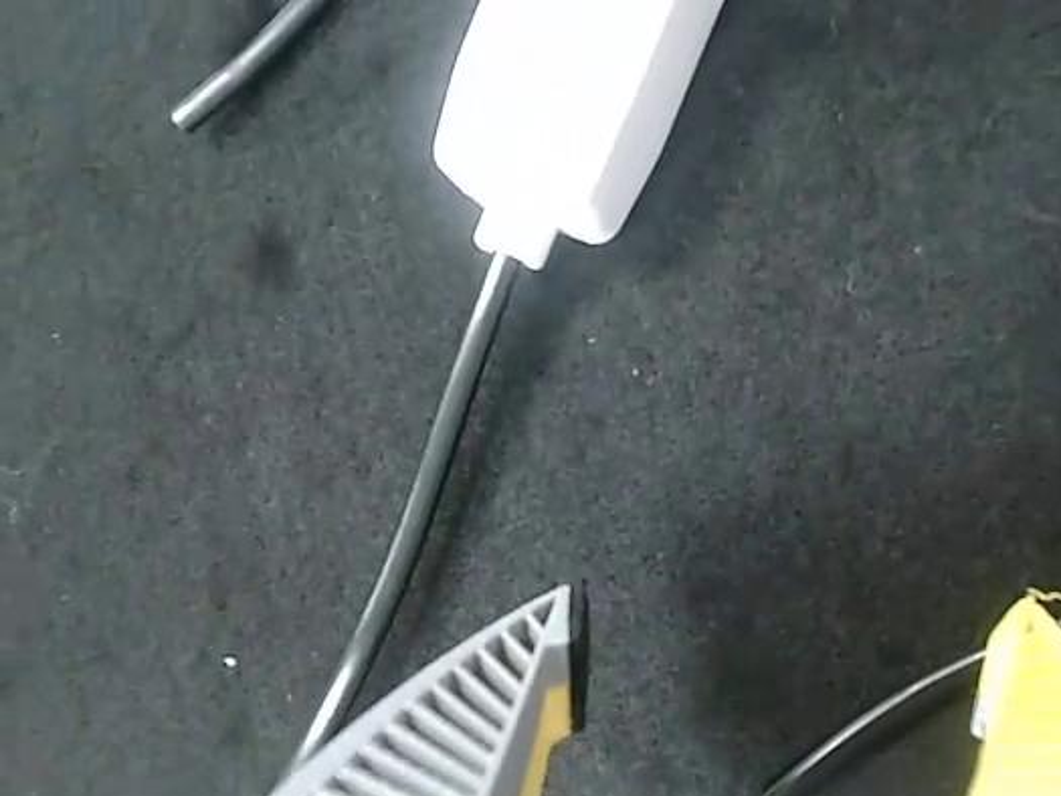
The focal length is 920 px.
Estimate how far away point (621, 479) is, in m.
0.144
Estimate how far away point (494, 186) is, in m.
0.137
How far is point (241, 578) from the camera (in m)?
0.166
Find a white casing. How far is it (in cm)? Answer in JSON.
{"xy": [568, 89], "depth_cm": 13.0}
